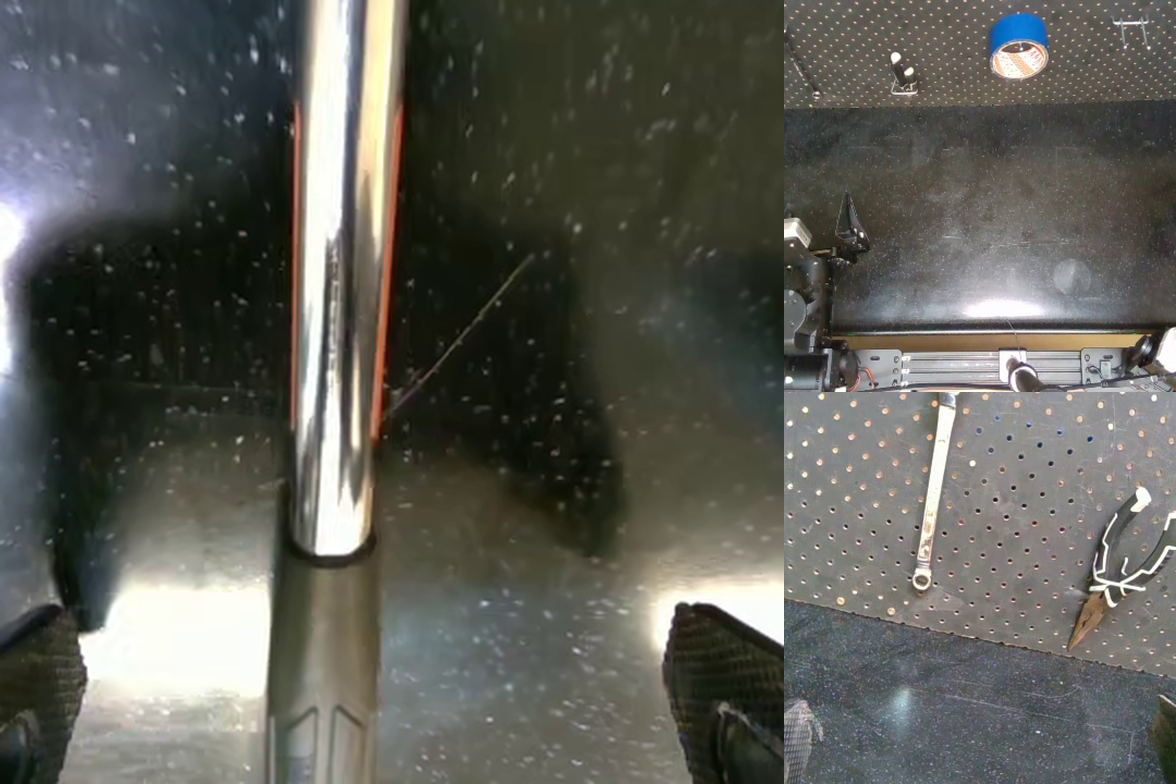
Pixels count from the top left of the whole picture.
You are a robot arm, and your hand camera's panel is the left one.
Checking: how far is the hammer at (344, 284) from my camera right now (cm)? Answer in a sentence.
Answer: Its depth is about 8.0cm.
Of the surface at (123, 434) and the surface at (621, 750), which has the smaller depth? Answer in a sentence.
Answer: That's the surface at (123, 434).
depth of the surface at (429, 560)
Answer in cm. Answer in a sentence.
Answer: The camera is 10.3cm from the surface at (429, 560).
